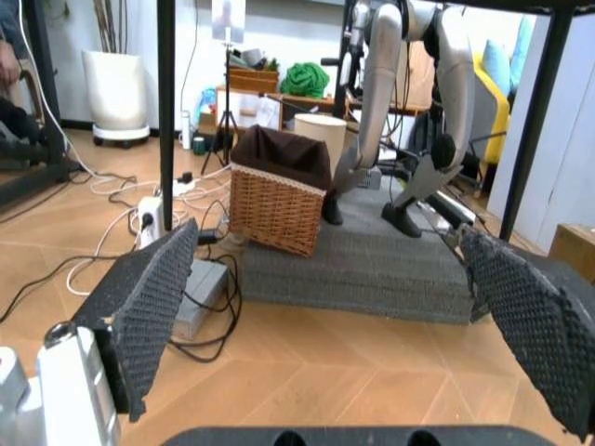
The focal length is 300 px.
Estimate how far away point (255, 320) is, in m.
0.907
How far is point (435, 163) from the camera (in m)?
1.047
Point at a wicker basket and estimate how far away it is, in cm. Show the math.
Location: (275, 209)
Opposite edges: (230, 197), (318, 224)
Span in the image = √((318 - 230)² + (224 - 197)²) = 92 px
Real span ≈ 28.4 cm
Depth = focal length × real span / span in the image = 300 × 28.4 / 92 = 92.6 cm
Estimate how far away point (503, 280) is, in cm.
10.0
